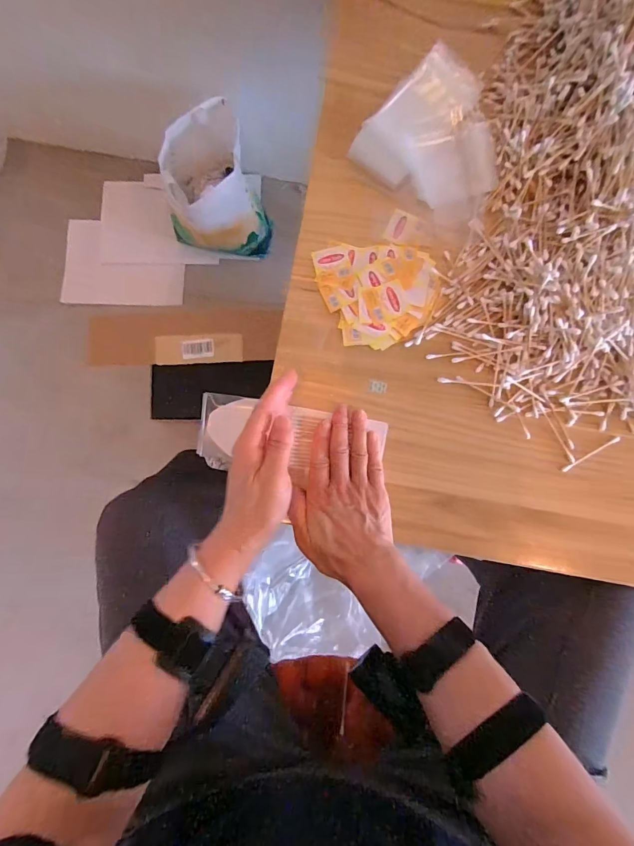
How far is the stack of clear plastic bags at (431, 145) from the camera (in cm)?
44.2
